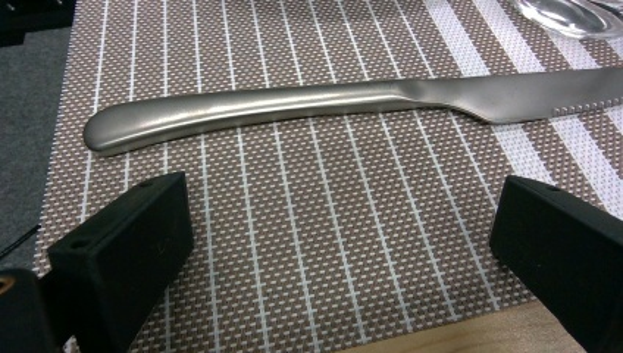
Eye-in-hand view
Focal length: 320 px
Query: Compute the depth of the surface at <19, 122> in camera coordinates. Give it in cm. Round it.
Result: 72 cm, roughly.
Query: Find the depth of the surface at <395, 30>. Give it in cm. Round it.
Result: It's about 13 cm away.
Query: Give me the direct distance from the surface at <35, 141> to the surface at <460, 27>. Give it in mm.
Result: About 882 mm apart.
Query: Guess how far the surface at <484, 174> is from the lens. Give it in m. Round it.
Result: The depth is 0.11 m.
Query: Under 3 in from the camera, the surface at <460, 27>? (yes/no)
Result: no
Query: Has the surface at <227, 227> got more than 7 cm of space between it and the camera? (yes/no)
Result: yes
